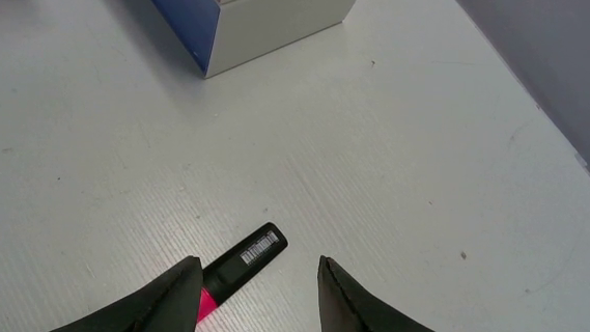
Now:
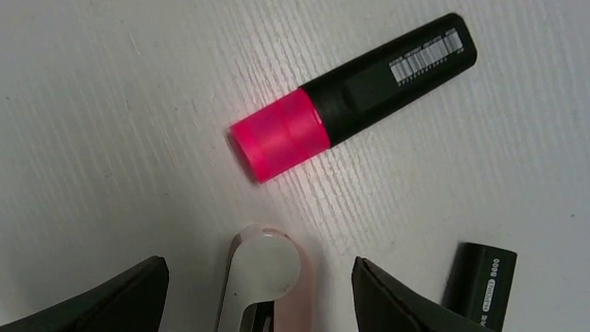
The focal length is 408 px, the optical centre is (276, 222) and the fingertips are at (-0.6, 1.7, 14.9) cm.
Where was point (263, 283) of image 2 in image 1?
out of view
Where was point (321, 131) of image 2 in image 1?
[209, 299]
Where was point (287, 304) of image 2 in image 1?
out of view
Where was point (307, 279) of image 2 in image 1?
out of view
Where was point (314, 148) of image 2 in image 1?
[208, 310]
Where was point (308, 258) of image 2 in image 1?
out of view
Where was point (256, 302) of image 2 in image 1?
out of view
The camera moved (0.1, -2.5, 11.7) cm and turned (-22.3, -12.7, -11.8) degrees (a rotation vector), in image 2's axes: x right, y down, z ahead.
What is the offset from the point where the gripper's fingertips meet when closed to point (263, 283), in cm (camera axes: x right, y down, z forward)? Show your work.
In image 1: out of view, so can't triangulate
Depth by eye ≈ 15.1 cm
Right of the camera = (x - centre x) * depth / focal length = (263 - 276) * 15.1 / 408 = -0.5 cm
Down from the camera = (y - centre y) * depth / focal length = (283 - 222) * 15.1 / 408 = 2.3 cm
Offset = (right, down, depth) - fingertips = (-0.5, 2.3, 15.1) - (-0.6, 1.7, 14.9) = (0.1, 0.6, 0.2) cm
Would the fingertips close on that exact spot? yes
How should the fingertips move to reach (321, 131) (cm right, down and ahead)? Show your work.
In image 1: (209, 299)
Lens distortion: small
With the camera's turn undone = (209, 299) rotated by (22.3, 12.7, 11.8) degrees = (303, 133)
Parallax in x = 303 - 321 = -18 px
Pixels from centre = 303 - 276 = 27 px
Depth = (focal length * move right - pixels from centre * move ahead) / parallax = (408 * 0.1 - 27 * 11.7) / (-18) = (40.8 - 315.9) / (-18) = -275.1 / (-18) = 15.3 cm
Right of the camera = (x - centre x) * depth / focal length = (321 - 276) * 15.3 / 408 = 1.7 cm
Down from the camera = (y - centre y) * depth / focal length = (131 - 222) * 15.3 / 408 = -3.4 cm
Offset = (right, down, depth) - fingertips = (1.7, -3.4, 15.3) - (-0.6, 1.7, 14.9) = (2.3, -5.1, 0.4) cm
Would the fingertips close on that exact spot? no
